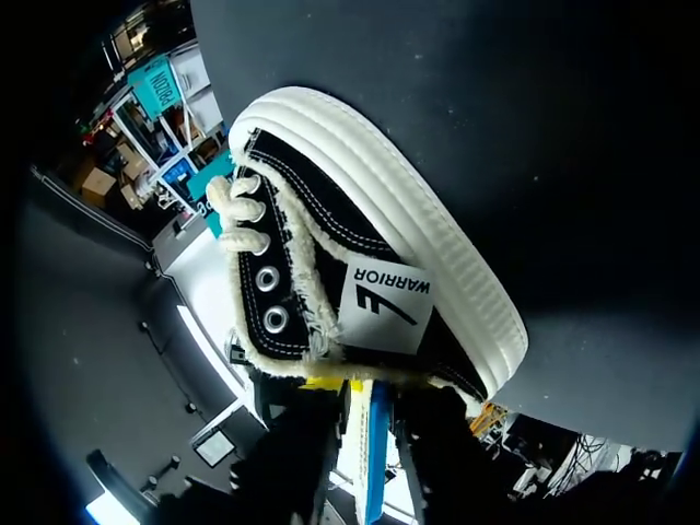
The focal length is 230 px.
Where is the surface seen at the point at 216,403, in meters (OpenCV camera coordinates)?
(-2.111, 1.765, 2.402)

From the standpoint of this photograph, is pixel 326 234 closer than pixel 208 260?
Yes

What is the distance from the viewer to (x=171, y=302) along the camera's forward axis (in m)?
2.652

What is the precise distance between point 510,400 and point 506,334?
0.130 m

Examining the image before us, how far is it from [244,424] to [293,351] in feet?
11.418

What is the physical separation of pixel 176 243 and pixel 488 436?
5592 mm

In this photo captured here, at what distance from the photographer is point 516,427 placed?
80.1 centimetres

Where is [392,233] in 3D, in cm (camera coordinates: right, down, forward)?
(1.1, -1.8, 9.0)

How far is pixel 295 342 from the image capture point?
88 millimetres

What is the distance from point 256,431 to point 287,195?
3.532 m

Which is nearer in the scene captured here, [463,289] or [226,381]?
[463,289]

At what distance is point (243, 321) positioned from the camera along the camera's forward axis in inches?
3.44

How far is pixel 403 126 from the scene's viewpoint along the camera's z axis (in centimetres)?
7.9

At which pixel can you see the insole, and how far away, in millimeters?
(375, 439), 85 millimeters

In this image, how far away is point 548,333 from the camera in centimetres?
8.4

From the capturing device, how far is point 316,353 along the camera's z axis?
0.085 metres

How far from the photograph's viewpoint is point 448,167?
0.078m

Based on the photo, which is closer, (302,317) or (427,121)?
(427,121)
